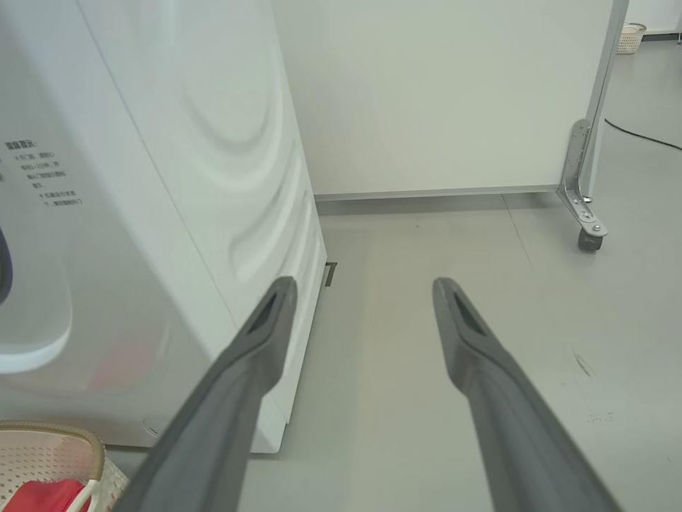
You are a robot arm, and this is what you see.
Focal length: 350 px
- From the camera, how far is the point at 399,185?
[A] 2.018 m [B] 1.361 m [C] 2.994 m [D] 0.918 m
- D
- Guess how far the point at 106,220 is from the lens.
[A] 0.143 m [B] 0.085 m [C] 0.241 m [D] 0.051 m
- C
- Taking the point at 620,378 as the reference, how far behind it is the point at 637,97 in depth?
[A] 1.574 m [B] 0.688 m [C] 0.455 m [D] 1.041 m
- D
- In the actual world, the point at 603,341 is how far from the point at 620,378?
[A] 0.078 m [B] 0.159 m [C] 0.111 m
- A
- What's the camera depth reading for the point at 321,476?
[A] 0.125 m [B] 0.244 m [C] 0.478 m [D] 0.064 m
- C
